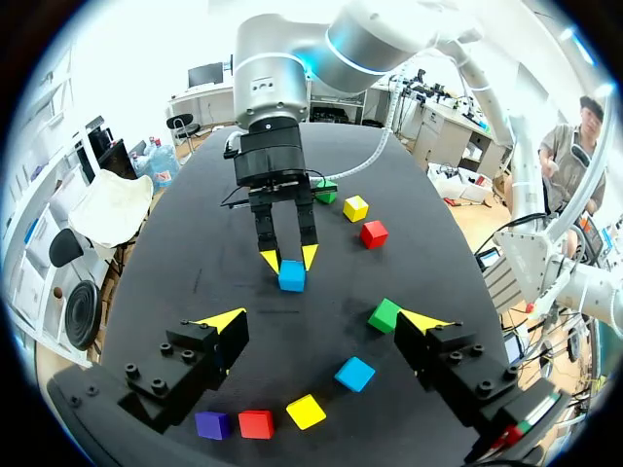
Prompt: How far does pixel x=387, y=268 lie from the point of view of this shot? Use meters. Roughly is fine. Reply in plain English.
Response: 0.3 metres.

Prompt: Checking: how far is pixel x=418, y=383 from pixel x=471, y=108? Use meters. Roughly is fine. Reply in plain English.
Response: Straight line: 3.3 metres.

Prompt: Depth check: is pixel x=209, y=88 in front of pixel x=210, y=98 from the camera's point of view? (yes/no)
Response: Yes

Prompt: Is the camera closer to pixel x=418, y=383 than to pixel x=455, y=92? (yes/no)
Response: Yes

